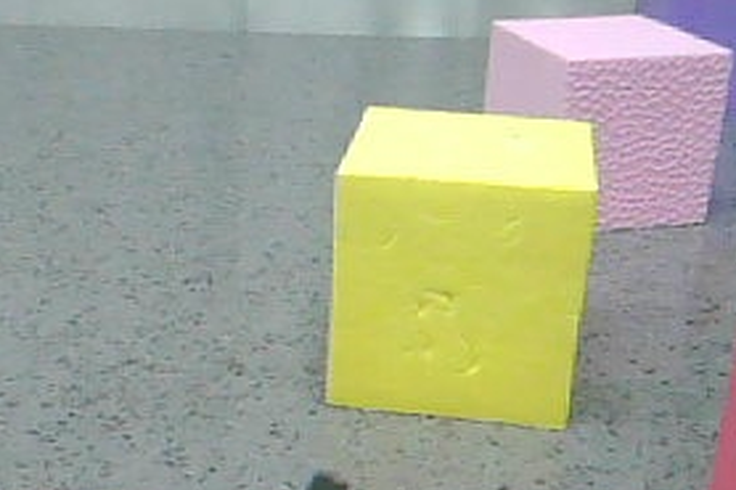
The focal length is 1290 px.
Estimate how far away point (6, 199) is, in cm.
46.6
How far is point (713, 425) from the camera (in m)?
0.324
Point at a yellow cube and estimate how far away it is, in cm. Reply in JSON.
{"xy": [464, 215], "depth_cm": 30.0}
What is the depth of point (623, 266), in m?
0.422
